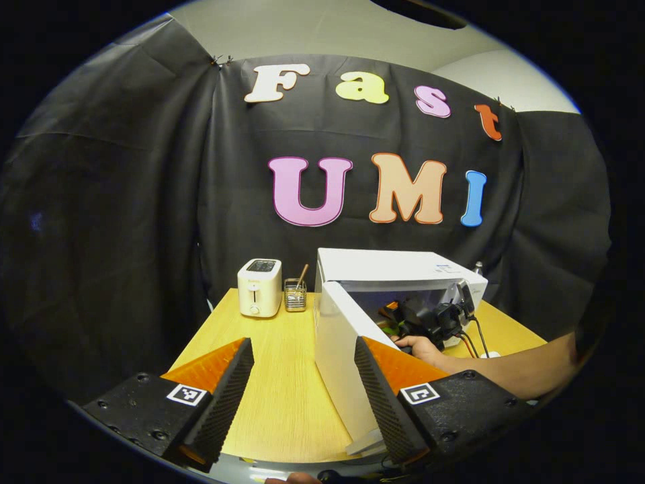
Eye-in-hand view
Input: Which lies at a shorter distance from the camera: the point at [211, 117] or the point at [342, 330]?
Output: The point at [342, 330] is the nearer one.
